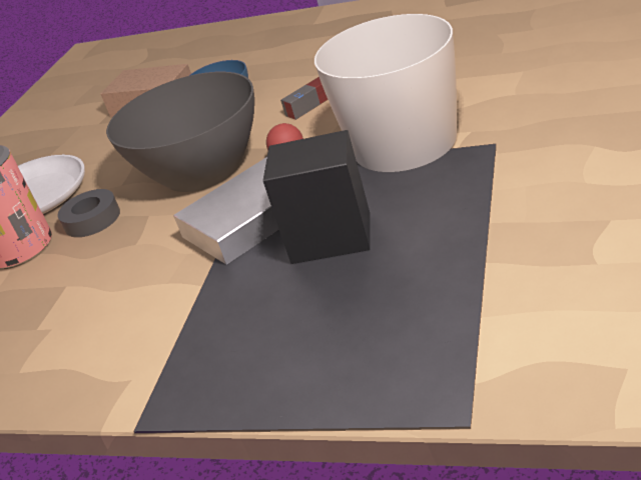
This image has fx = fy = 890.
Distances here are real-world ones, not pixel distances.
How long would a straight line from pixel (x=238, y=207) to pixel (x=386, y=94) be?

17.2 cm

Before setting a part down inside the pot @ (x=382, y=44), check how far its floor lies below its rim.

10.8 cm

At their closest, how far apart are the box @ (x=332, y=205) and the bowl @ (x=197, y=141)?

10.7 cm

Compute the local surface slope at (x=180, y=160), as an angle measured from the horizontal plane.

70 deg

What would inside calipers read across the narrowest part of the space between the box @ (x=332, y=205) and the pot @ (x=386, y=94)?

5.6 cm

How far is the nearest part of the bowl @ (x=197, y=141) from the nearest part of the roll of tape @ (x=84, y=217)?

3.8 cm

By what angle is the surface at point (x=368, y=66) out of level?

83 deg

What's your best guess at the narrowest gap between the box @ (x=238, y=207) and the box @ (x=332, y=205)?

1.0 cm

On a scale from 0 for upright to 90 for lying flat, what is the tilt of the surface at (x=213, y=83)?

14 deg

